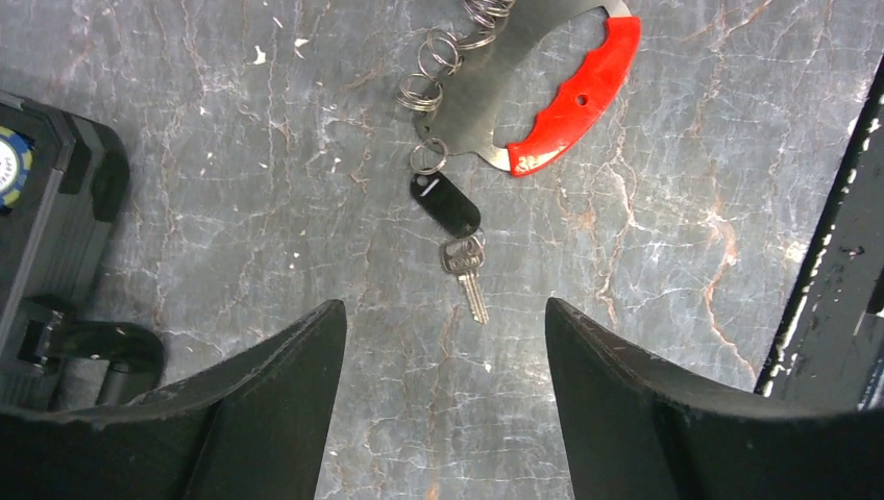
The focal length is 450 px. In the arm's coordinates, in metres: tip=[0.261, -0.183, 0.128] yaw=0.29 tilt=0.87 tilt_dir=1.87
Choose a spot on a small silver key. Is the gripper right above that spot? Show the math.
Small silver key: at (462, 250)
Going straight down, the gripper lands at: (447, 280)
Gap right in the image ≈ 0.009 m
Gap up in the image ≈ 0.017 m
Image right, in the arm's axes = (cos(yaw), sin(yaw)) = (cos(0.29), sin(0.29)) = (0.958, 0.286)
Image up, in the arm's axes = (-sin(yaw), cos(yaw)) = (-0.286, 0.958)
Move = gap right × image right + gap up × image up = 0.009 × (0.958, 0.286) + 0.017 × (-0.286, 0.958) = (0.004, 0.019) m
Target = tip + move = (0.261, -0.183) + (0.004, 0.019) = (0.265, -0.164) m
Distance to move = √(0.004² + 0.019²) = 0.019 m
Lined up (within 0.02 m)? 0.019 < 0.02, so yes
